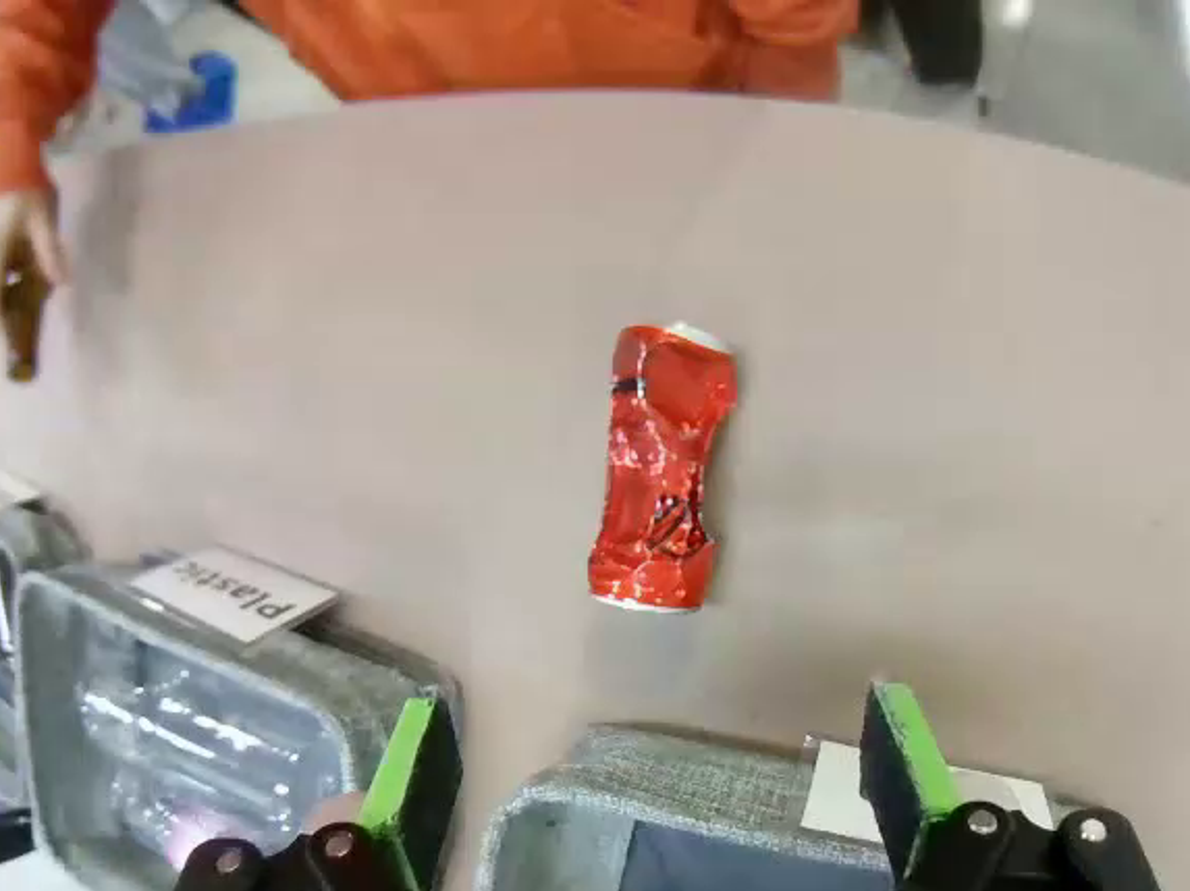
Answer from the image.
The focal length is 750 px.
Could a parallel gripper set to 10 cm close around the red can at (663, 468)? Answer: yes
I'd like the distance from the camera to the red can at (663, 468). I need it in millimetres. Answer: 318 mm
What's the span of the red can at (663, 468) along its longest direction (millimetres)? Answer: 124 mm
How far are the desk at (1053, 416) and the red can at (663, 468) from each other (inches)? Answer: 7 in
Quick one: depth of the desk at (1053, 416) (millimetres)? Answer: 309 mm
